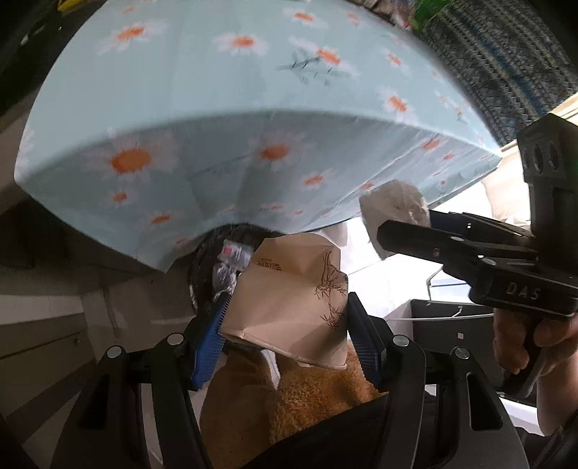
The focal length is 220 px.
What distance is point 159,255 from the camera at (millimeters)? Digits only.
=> 354
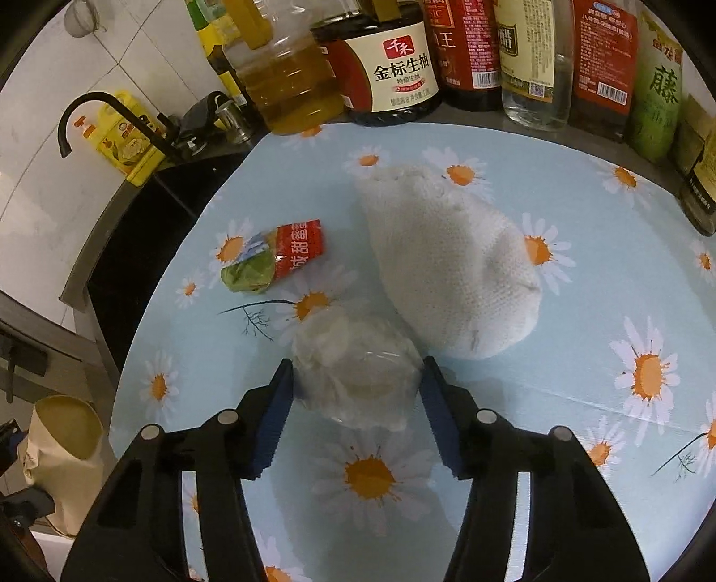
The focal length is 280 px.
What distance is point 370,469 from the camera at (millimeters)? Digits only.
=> 112
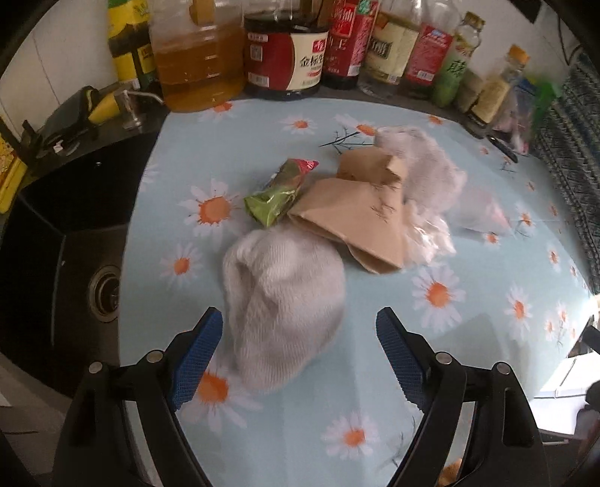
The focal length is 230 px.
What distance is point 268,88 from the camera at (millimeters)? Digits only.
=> 225
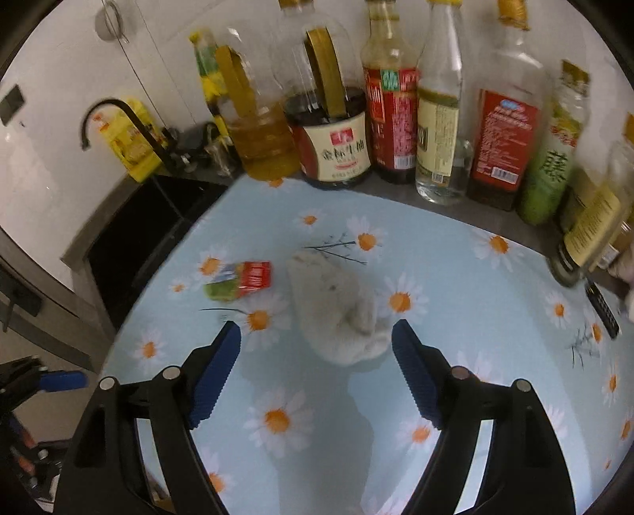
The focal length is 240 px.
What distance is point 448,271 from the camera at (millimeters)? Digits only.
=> 207
